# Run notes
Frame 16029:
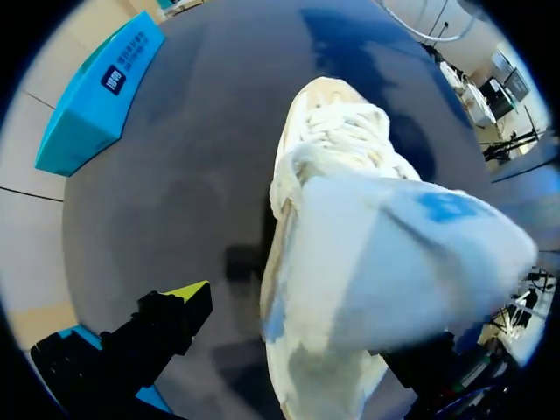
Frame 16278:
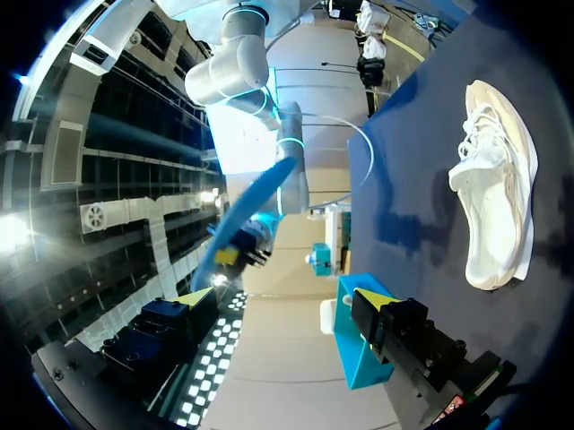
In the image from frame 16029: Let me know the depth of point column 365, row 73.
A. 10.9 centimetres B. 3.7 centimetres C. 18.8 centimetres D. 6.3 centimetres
C

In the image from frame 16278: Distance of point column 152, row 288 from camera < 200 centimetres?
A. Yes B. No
B

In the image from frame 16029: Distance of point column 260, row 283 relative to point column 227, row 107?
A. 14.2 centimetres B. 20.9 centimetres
B

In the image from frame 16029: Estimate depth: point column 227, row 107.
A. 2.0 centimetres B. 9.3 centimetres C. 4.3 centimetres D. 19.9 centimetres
D

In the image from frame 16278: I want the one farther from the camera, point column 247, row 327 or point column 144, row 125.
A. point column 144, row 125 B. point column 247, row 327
A

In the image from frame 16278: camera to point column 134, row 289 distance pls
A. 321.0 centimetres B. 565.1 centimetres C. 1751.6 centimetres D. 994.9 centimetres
A

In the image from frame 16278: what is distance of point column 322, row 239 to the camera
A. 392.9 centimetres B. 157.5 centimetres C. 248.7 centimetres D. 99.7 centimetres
C

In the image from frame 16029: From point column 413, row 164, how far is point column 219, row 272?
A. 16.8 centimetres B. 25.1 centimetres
B

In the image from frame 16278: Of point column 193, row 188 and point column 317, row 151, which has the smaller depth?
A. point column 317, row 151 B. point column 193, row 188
A

